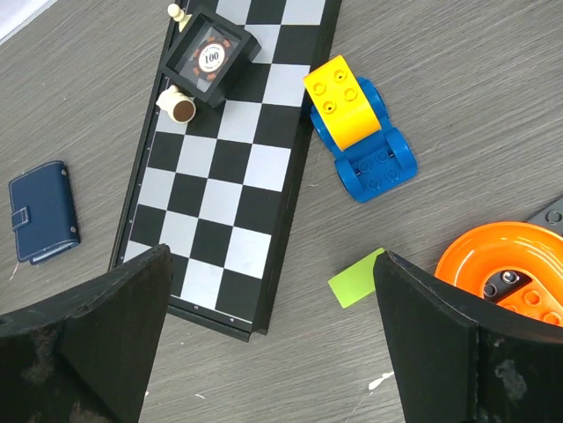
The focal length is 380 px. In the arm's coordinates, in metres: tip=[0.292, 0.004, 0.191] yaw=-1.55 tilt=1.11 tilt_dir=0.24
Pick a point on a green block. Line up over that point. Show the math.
Green block: at (351, 285)
Going straight down, the gripper lands at: (357, 269)
Offset right in the image ≈ -0.004 m
Offset up in the image ≈ -0.013 m
Image right, in the arm's axes = (cos(yaw), sin(yaw)) = (cos(-1.55), sin(-1.55)) = (0.021, -1.000)
Image up, in the arm's axes = (-sin(yaw), cos(yaw)) = (1.000, 0.021)
Move = offset right * image right + offset up * image up = -0.004 * (0.021, -1.000) + (-0.013) * (1.000, 0.021) = (-0.013, 0.004) m
Goal = tip + move = (0.292, 0.004) + (-0.013, 0.004) = (0.279, 0.008) m
Distance to move = sqrt((-0.013)^2 + 0.004^2) = 0.014 m
Lined up to begin with (within 0.02 m)? 0.014 < 0.02, so yes
